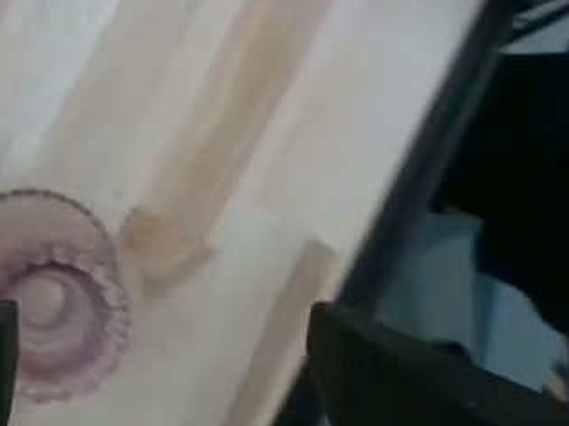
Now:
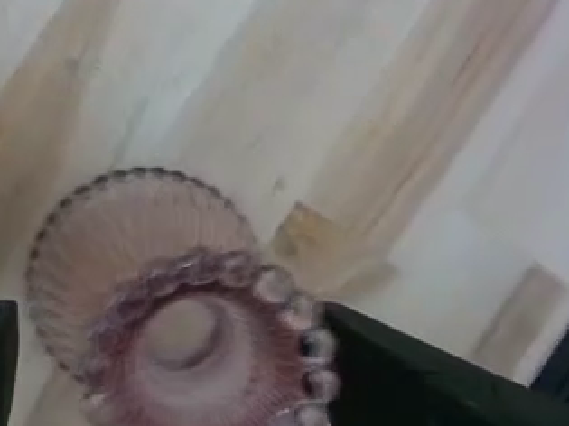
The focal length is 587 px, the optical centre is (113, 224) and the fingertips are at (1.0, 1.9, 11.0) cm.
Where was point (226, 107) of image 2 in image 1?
[74, 138]
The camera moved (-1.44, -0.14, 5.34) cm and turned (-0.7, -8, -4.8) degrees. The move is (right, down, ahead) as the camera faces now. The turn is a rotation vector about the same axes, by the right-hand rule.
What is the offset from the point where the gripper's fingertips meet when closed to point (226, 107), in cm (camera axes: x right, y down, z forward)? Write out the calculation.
Same point in image 1: (74, 138)
Lens distortion: small
With the camera's turn undone = (74, 138) rotated by (0.7, 8, 4.8) degrees = (164, 131)
Shift in x = 164 − 226 = -62 px
Pixels from centre = 164 − 113 = 51 px
Depth = (focal length × move right − pixels from centre × move ahead) ÷ shift = (587 × (-1.44) − 51 × 5.34) ÷ (-62) = (-845.28 − 272.34) ÷ (-62) = -1117.62 ÷ (-62) = 18.0 cm
Right of the camera = (x − centre x) × depth ÷ focal length = (226 − 113) × 18.0 ÷ 587 = 3.5 cm
Down from the camera = (y − centre y) × depth ÷ focal length = (107 − 224) × 18.0 ÷ 587 = -3.6 cm
From the fingertips = (right, down, depth) − fingertips = (3.5, -3.6, 18.0) − (1.0, 1.9, 11.0) = (2.5, -5.5, 7.0) cm
Between the fingers? no
